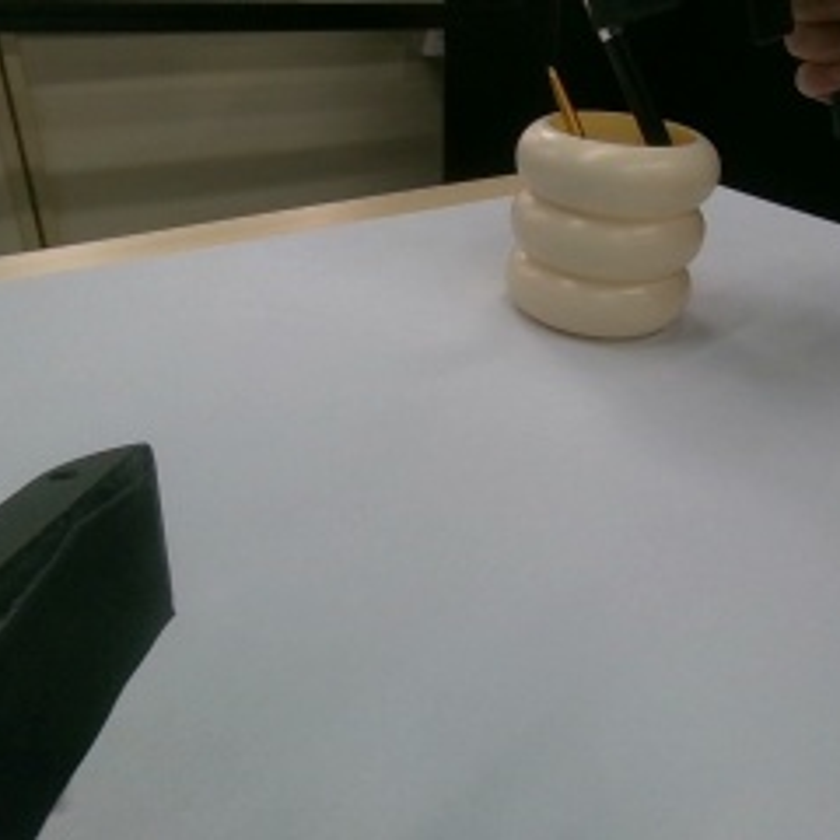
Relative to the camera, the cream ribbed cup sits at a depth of 362 mm.
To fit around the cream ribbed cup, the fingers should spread 96 mm.
